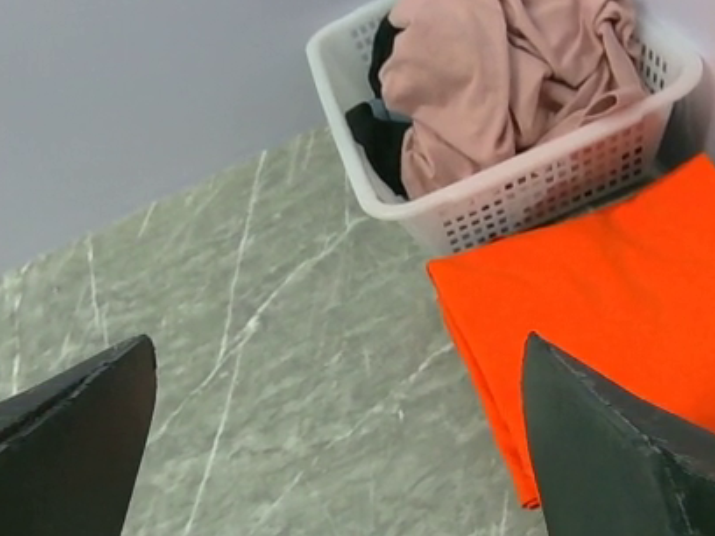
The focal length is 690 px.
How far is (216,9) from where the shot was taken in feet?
2.335

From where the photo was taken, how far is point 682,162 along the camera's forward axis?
21.88 inches

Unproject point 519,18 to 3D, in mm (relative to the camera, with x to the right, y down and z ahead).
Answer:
(131, -202, 556)

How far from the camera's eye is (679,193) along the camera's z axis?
489 mm

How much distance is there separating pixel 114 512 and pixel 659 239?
0.429 meters

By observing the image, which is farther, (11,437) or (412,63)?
(412,63)

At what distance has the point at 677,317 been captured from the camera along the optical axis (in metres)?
0.418

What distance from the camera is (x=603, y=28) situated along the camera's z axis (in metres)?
0.530

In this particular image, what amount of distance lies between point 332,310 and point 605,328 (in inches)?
9.75

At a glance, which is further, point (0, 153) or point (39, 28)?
point (0, 153)

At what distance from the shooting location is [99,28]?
700 millimetres

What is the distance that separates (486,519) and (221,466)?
213 millimetres

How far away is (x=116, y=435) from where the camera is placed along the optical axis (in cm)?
12.7

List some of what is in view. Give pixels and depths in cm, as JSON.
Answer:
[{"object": "bright orange t-shirt", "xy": [670, 312], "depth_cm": 42.2}, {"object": "dusty pink garment", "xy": [503, 53], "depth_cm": 54.2}, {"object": "white laundry basket", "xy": [538, 195], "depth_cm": 52.6}]

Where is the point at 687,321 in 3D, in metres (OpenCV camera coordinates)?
(0.200, 0.032, 0.413)

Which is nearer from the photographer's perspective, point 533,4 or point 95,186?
point 533,4

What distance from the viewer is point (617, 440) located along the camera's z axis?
9.2cm

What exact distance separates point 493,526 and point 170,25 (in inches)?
22.64
